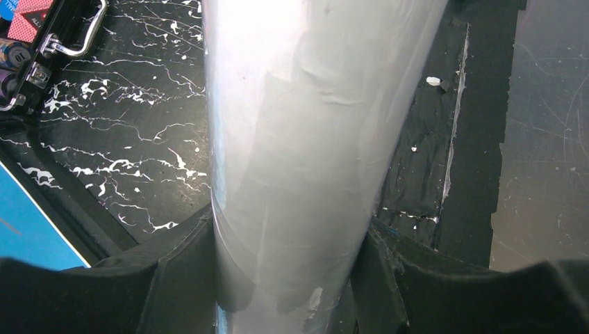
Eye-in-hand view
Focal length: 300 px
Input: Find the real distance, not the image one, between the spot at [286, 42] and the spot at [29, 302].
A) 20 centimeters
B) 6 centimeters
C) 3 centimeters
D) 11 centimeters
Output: B)
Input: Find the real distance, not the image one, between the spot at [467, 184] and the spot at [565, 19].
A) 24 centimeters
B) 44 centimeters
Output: A)
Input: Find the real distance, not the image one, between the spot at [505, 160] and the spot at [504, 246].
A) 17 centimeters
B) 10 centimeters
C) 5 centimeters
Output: B)
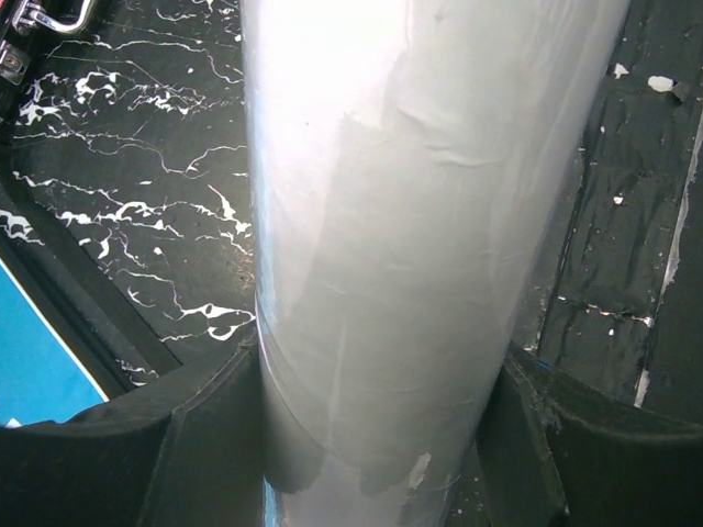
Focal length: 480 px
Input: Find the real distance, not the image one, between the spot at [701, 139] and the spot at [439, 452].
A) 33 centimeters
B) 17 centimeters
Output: A)
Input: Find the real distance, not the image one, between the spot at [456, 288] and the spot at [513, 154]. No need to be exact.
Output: 2 centimeters
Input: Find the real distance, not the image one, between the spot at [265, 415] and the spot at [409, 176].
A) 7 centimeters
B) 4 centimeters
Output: A)
